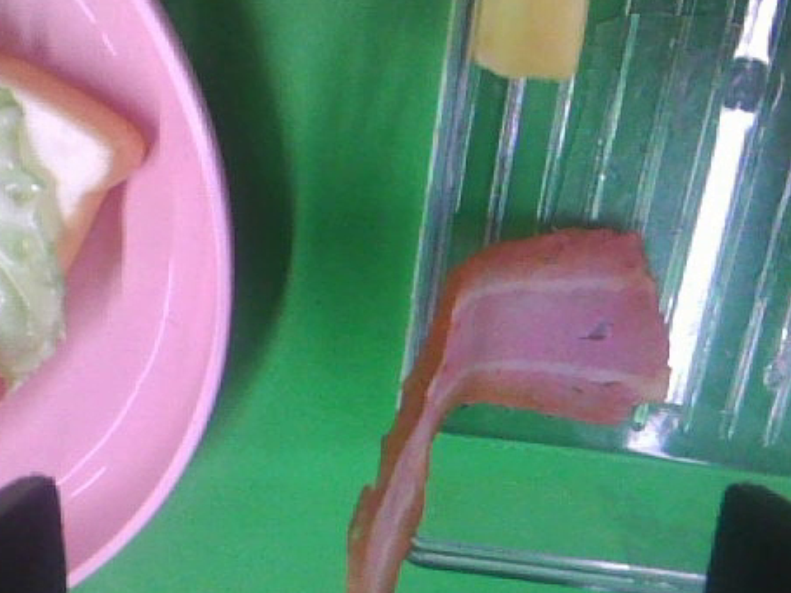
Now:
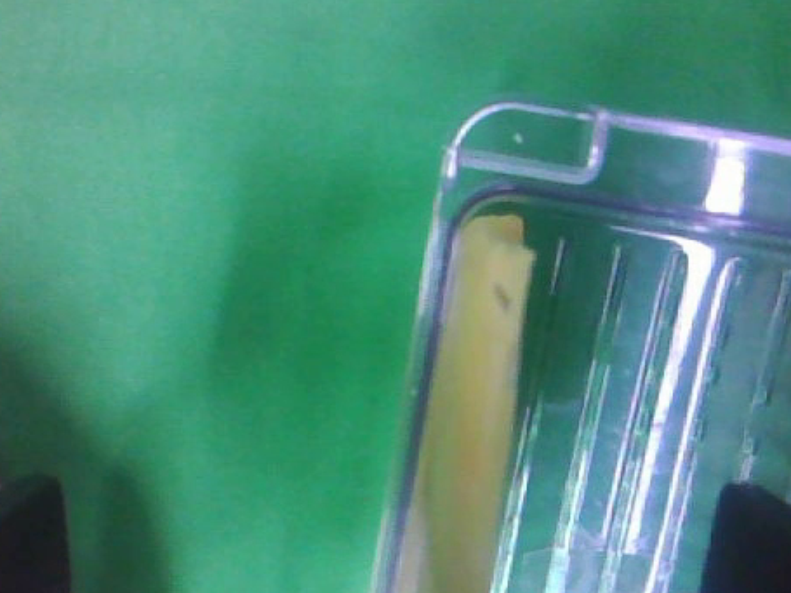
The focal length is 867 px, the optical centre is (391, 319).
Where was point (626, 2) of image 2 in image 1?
out of view
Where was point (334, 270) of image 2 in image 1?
out of view
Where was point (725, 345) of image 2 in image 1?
out of view
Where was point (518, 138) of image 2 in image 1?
out of view
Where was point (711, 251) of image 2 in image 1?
out of view
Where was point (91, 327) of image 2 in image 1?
out of view
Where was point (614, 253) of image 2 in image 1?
out of view
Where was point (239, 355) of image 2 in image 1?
out of view
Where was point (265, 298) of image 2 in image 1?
out of view
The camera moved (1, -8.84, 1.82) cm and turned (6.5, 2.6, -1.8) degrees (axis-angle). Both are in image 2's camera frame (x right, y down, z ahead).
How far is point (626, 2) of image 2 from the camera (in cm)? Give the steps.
In image 1: out of view, so can't triangulate
Depth ≈ 15.3 cm
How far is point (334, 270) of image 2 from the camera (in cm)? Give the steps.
In image 1: out of view, so can't triangulate
Depth ≈ 16.4 cm
